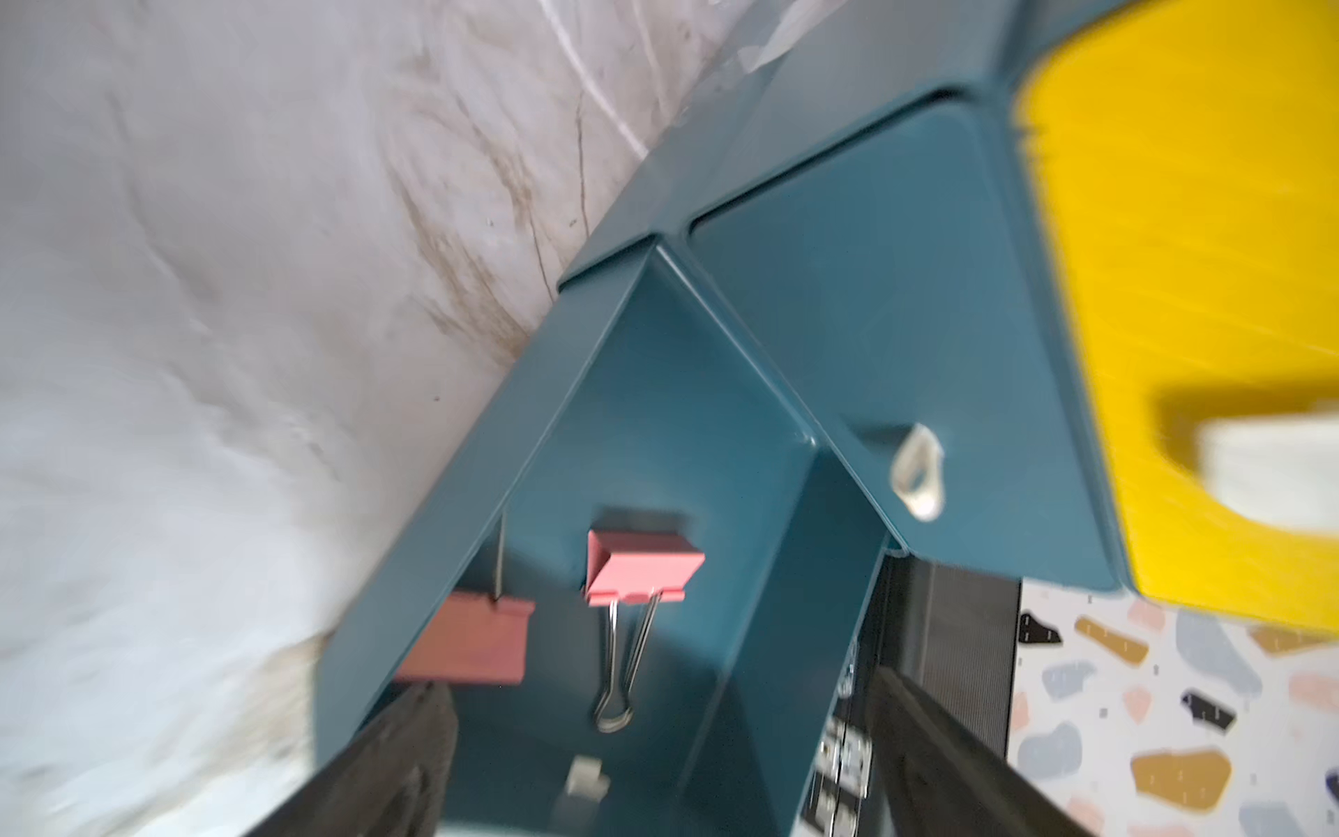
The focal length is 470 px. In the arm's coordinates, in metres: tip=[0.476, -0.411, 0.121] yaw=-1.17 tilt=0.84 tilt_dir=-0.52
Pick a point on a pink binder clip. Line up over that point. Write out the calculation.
Pink binder clip: at (639, 568)
Going straight down, the gripper lands at: (490, 591)
Gap right in the image ≈ 0.056 m
Gap up in the image ≈ -0.001 m
Image right, in the arm's axes = (cos(yaw), sin(yaw)) = (cos(-1.17), sin(-1.17)) = (0.390, -0.921)
Image up, in the arm's axes = (-sin(yaw), cos(yaw)) = (0.921, 0.390)
Move = gap right × image right + gap up × image up = 0.056 × (0.390, -0.921) + (-0.001) × (0.921, 0.390) = (0.021, -0.052) m
New position = tip + move = (0.476, -0.411) + (0.021, -0.052) = (0.497, -0.463) m
Length of the move = √(0.021² + (-0.052)²) = 0.056 m
Lined up to begin with (within 0.02 m)? 0.056 ≥ 0.02, so no
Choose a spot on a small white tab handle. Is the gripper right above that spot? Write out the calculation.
Small white tab handle: at (918, 460)
Going straight down, the gripper lands at: (490, 591)
Gap right in the image ≈ 0.083 m
Gap up in the image ≈ 0.043 m
Image right, in the arm's axes = (cos(yaw), sin(yaw)) = (cos(-1.17), sin(-1.17)) = (0.390, -0.921)
Image up, in the arm's axes = (-sin(yaw), cos(yaw)) = (0.921, 0.390)
Move = gap right × image right + gap up × image up = 0.083 × (0.390, -0.921) + 0.043 × (0.921, 0.390) = (0.072, -0.060) m
New position = tip + move = (0.476, -0.411) + (0.072, -0.060) = (0.548, -0.471) m
Length of the move = √(0.072² + (-0.060)²) = 0.094 m
Lined up (within 0.02 m)? 0.094 ≥ 0.02, so no
